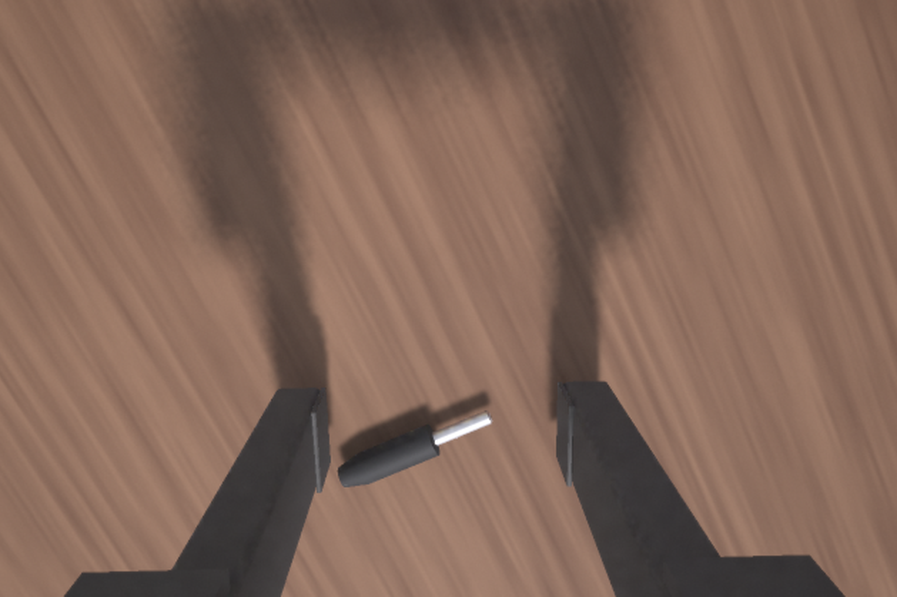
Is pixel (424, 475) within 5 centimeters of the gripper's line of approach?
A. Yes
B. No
A
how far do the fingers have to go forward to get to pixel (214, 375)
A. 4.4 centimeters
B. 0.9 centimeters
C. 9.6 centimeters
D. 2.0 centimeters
B
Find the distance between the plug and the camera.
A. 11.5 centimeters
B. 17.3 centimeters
B
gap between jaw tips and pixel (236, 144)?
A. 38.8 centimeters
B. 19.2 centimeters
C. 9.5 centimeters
C
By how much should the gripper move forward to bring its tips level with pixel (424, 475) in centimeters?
0.8 centimeters
